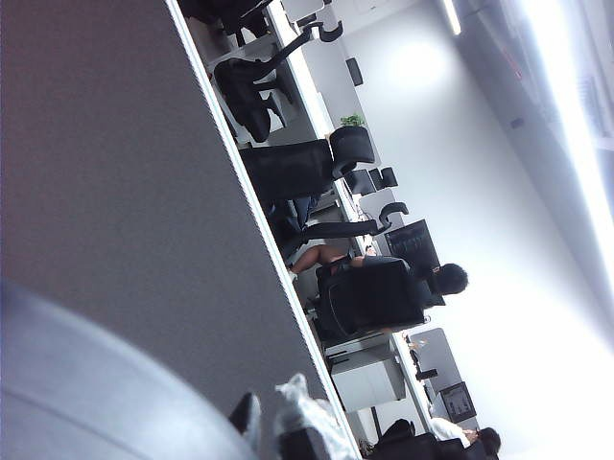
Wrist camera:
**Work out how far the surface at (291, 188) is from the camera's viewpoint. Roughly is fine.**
1.5 m

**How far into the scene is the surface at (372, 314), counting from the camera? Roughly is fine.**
2.9 m

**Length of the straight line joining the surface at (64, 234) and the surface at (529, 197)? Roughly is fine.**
4.3 m

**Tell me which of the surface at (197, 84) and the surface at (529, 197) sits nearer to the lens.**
the surface at (197, 84)

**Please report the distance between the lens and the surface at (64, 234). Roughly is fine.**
0.3 m

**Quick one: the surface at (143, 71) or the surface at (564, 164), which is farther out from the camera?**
the surface at (564, 164)

